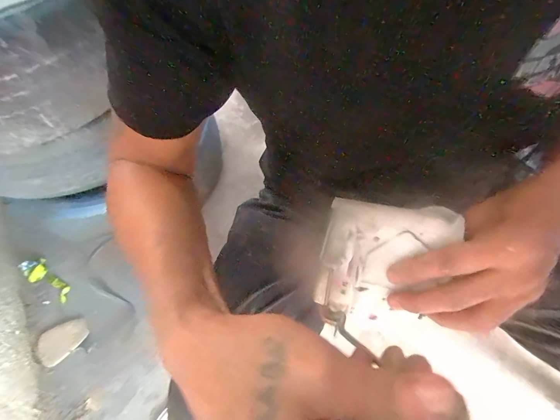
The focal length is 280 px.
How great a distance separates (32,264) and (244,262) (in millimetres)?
661

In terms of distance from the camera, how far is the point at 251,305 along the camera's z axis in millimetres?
354

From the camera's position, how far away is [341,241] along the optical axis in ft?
0.727

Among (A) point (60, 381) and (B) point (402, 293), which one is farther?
(A) point (60, 381)

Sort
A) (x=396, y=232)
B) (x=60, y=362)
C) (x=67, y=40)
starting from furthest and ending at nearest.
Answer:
1. (x=60, y=362)
2. (x=67, y=40)
3. (x=396, y=232)

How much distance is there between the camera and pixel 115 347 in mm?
629

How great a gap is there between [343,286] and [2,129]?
0.552 meters

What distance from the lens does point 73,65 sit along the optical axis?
17.48 inches

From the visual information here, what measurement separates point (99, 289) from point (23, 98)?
0.468m

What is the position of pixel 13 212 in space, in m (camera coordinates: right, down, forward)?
(-0.704, 0.008, 0.746)

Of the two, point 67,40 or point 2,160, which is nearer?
point 67,40

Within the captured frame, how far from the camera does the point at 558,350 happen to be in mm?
397

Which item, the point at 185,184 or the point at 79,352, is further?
the point at 79,352

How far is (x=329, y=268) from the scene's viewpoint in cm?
21.4

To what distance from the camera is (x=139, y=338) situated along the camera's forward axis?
0.641 m

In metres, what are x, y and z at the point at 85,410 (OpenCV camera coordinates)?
(-0.387, 0.399, 0.562)

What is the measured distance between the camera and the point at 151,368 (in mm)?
608

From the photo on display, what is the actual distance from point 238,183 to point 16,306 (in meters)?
0.636

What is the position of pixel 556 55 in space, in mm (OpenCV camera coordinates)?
(176, -98, 179)

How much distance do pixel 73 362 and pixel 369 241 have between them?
70.1cm

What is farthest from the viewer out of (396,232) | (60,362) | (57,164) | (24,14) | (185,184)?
(60,362)

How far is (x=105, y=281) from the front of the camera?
0.715 metres

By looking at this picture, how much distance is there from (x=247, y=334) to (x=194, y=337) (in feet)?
0.093
